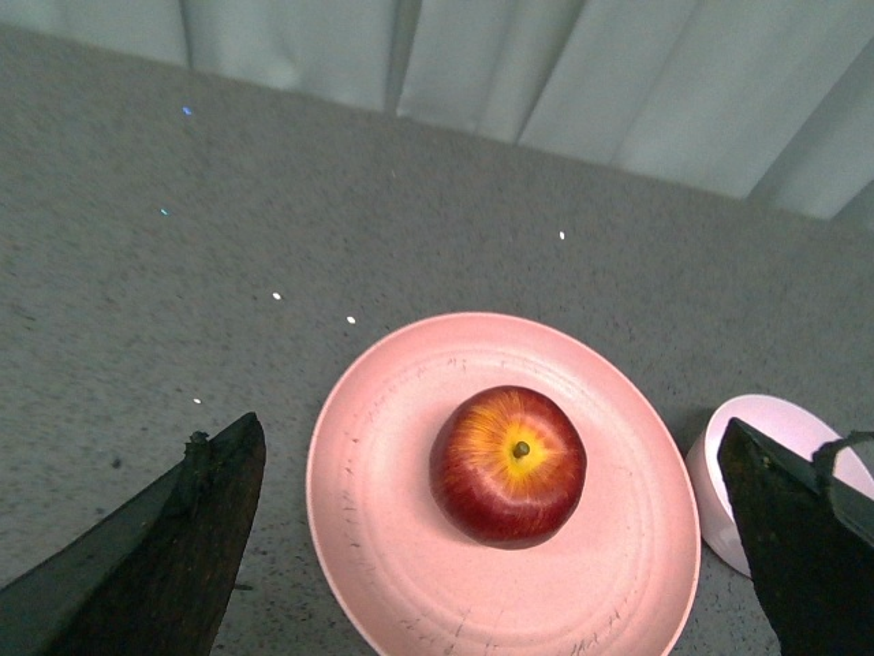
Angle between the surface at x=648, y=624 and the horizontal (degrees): 44°
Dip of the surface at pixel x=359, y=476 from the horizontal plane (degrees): 9°
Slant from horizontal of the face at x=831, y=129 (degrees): 90°
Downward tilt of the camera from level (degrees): 51°
